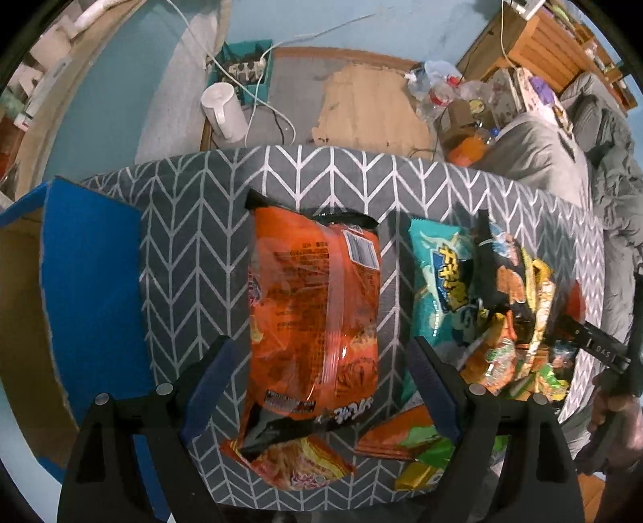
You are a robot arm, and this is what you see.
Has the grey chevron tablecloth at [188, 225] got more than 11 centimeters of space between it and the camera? Yes.
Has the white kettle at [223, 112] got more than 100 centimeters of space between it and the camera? No.
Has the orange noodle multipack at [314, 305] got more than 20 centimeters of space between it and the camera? No.
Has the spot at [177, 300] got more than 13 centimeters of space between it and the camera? Yes.
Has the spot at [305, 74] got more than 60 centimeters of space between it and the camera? Yes.
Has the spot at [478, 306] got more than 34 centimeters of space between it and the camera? No.
